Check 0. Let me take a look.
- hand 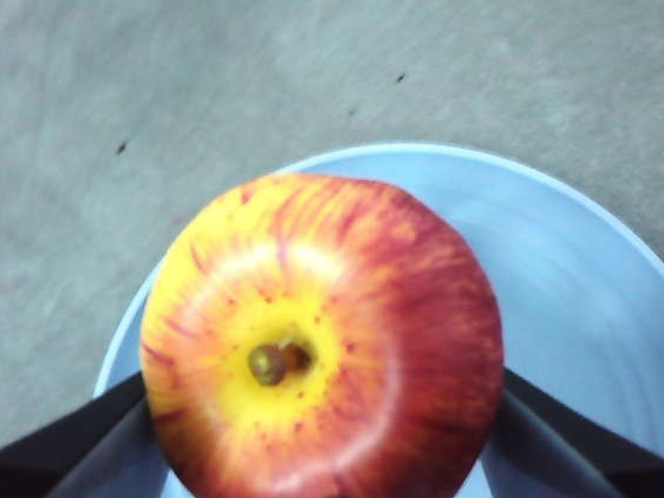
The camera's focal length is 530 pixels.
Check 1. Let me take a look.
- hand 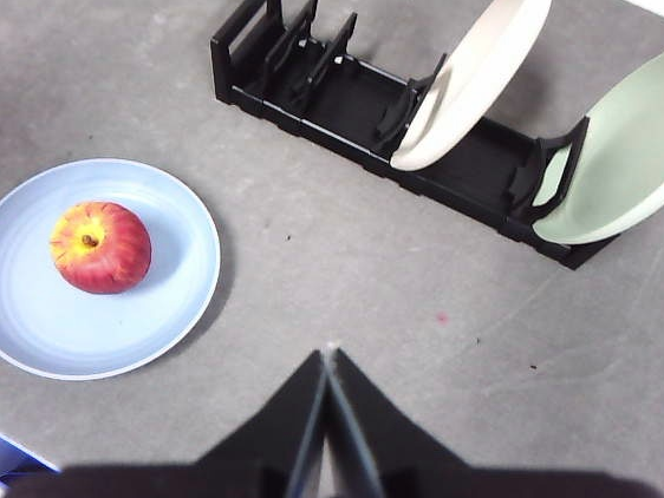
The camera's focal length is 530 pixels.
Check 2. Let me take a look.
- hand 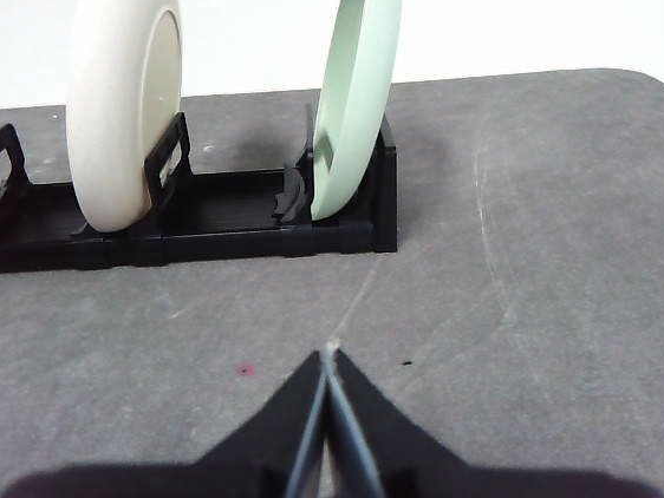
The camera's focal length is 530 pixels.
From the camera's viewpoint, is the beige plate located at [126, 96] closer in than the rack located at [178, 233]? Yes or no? Yes.
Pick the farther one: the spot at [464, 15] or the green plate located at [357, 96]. spot at [464, 15]
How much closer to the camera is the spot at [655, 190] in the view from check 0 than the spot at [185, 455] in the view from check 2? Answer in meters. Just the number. 0.043
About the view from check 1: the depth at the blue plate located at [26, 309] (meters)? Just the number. 0.444
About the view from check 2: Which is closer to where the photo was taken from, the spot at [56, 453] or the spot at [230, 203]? spot at [56, 453]
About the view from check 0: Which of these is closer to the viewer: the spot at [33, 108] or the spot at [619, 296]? spot at [619, 296]
